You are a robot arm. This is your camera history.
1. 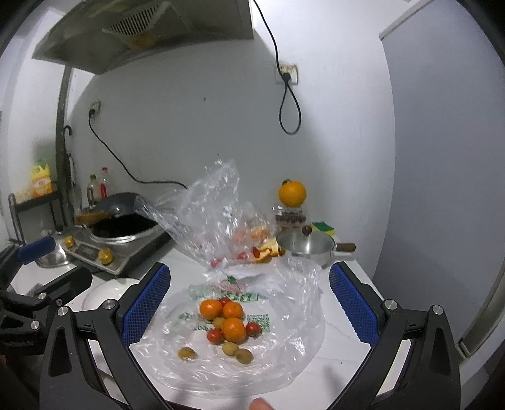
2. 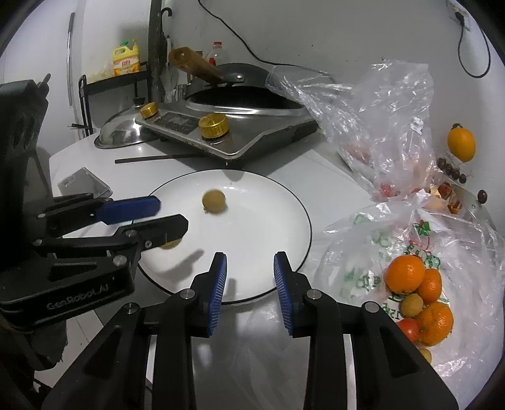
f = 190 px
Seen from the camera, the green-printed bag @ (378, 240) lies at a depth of 19.3 cm.
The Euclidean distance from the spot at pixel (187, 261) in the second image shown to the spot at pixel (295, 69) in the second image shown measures 46.9 cm.
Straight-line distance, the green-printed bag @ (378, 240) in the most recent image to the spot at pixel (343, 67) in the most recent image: 54.2 cm.
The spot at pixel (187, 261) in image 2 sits 16.9 cm from the camera.
